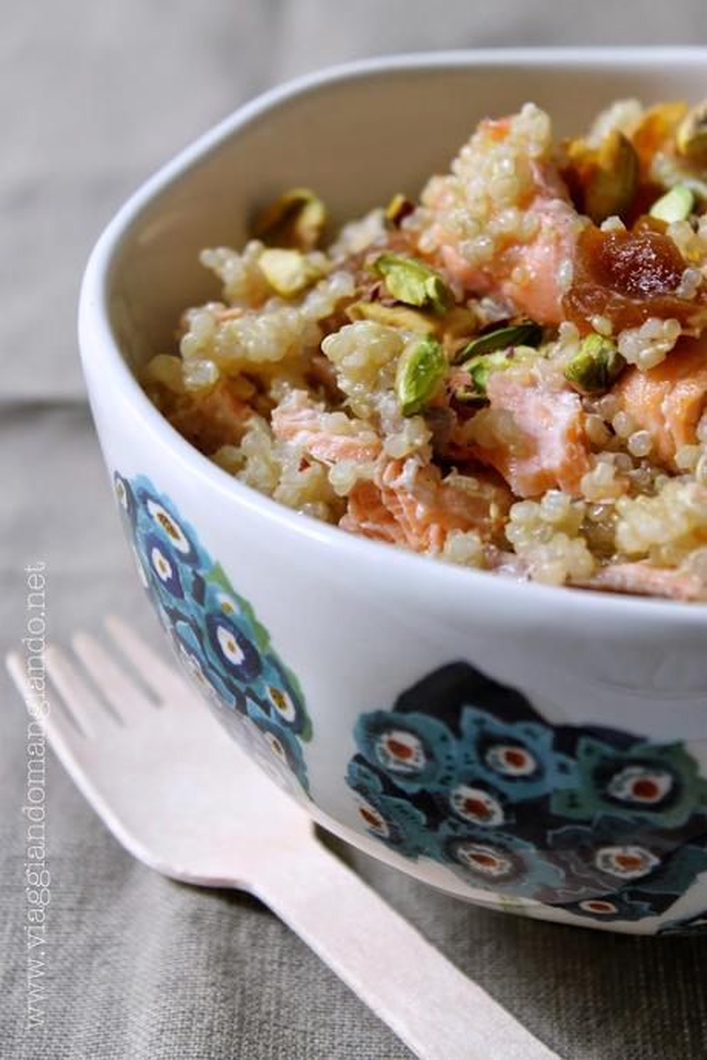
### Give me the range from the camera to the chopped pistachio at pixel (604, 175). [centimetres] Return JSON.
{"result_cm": 37.1}

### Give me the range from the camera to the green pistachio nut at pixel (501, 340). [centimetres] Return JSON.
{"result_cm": 34.5}

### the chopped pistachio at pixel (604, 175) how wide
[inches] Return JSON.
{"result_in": 0.4}

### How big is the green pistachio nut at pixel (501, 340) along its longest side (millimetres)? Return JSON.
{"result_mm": 14}

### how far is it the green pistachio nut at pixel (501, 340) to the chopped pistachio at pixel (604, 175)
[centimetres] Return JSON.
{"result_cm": 4.5}

